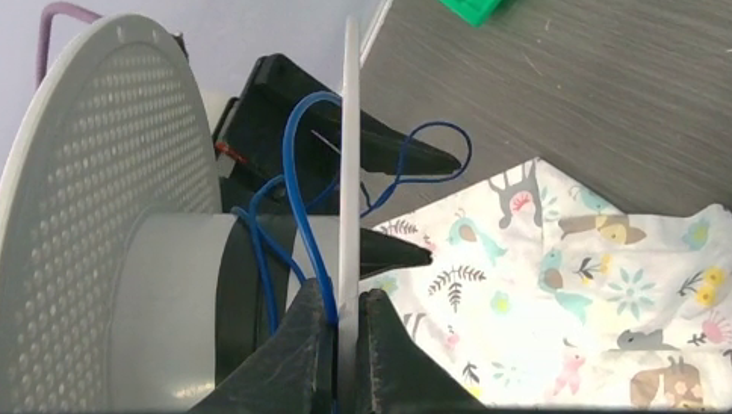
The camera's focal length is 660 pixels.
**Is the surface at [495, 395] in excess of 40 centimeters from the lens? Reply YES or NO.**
YES

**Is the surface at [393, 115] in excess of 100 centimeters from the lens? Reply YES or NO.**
NO

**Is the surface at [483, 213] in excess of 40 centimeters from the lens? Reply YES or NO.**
YES

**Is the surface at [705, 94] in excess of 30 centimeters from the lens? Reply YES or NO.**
YES

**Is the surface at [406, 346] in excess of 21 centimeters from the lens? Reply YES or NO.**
NO

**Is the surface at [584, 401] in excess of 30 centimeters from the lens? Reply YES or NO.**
YES

